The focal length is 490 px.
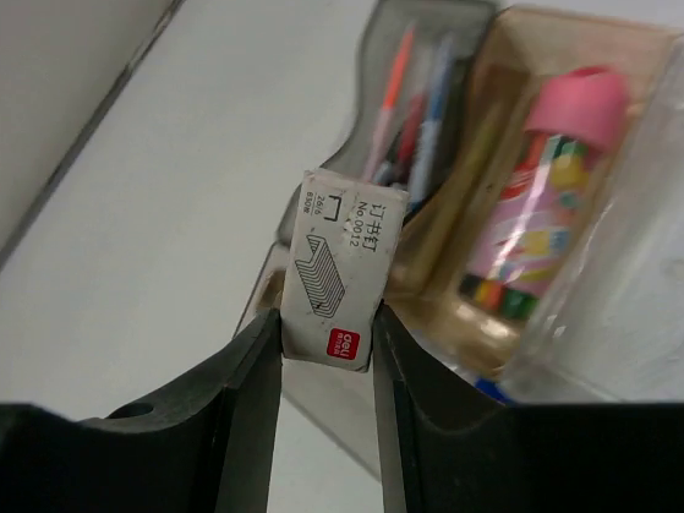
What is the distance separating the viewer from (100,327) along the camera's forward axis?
1.613 feet

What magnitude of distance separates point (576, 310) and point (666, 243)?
5.2cm

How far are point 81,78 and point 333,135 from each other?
14.82 inches

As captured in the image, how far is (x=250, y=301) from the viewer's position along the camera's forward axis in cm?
37.8

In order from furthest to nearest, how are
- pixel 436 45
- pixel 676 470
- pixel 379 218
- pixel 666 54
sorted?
pixel 436 45, pixel 666 54, pixel 379 218, pixel 676 470

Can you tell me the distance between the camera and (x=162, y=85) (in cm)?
47.3

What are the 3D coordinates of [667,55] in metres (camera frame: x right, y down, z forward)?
(0.134, -0.082, 0.195)

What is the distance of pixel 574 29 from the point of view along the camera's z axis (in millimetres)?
220

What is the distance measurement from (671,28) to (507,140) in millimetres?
93

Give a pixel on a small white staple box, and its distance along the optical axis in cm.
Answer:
(338,263), 12.8 cm

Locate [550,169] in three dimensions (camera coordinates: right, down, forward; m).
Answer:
(0.095, -0.039, 0.218)

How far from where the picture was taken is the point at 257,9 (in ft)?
1.336

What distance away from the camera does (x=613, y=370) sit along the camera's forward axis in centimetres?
23.4

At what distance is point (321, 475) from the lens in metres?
0.327

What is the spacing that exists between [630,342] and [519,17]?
0.534ft

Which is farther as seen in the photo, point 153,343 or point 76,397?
point 76,397

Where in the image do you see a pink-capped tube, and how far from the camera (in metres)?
[554,178], 0.217 metres

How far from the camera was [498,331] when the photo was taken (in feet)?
0.741

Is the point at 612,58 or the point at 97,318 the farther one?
the point at 97,318
